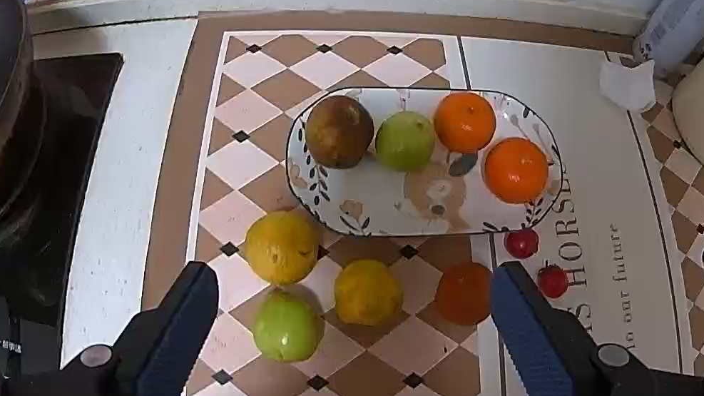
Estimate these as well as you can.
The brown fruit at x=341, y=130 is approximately 6.1 cm in width.
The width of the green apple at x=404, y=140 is 5.4 cm.
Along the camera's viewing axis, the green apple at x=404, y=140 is 38.7 cm out.
